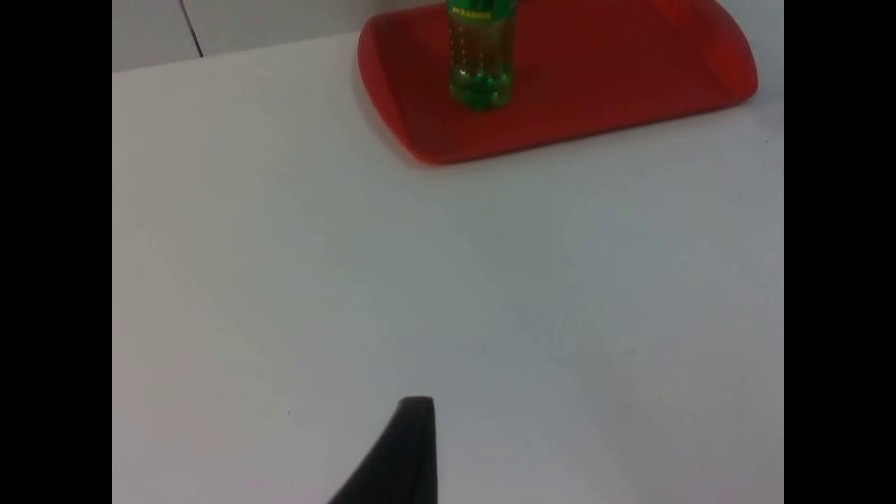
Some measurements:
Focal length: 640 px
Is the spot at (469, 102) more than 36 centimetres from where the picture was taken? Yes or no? Yes.
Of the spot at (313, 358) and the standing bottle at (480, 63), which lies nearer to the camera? The spot at (313, 358) sits closer.
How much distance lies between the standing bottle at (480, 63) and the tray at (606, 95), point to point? Somewhere around 13.4 centimetres.
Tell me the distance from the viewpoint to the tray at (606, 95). 63.4 centimetres or so.
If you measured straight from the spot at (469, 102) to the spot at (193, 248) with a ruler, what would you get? Somewhere around 28.3 centimetres.
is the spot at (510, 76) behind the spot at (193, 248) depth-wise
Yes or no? Yes.
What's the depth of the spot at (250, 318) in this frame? Close to 48.1 centimetres.
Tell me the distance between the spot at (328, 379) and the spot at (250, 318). Approximately 8.3 centimetres.
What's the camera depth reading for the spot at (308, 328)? About 47.5 centimetres.
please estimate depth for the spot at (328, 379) It's 44.7 centimetres away.
